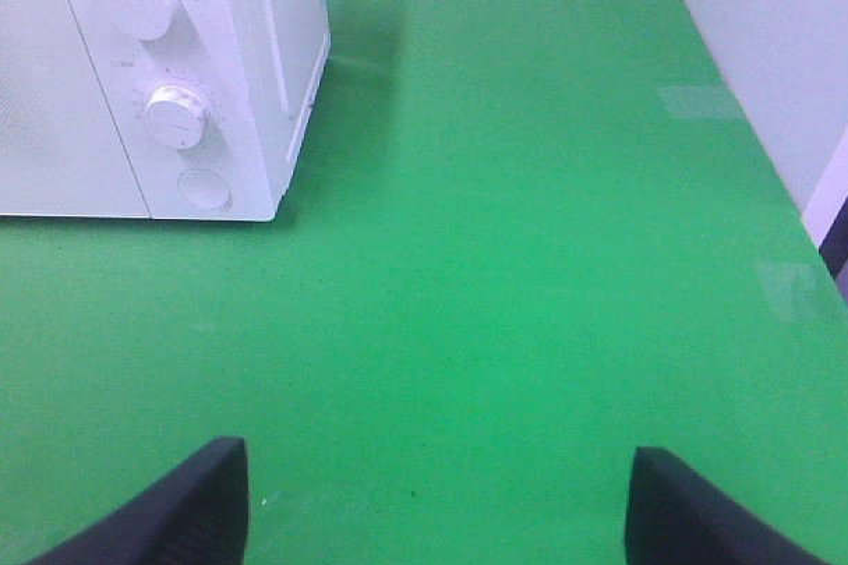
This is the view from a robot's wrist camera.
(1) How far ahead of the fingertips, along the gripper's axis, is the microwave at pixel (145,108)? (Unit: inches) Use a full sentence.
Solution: The remaining forward travel before the fingers are even with the microwave at pixel (145,108) is 14.7 in.
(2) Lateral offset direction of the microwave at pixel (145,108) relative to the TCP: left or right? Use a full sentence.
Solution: Aligning the TCP with the microwave at pixel (145,108) requires a shift to the left.
